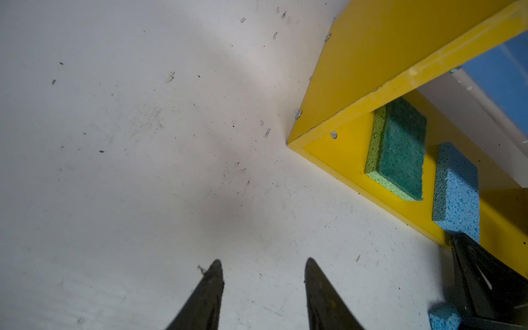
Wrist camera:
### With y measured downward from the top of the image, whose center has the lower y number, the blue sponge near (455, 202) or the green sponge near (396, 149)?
the green sponge

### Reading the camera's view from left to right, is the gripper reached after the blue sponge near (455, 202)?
no

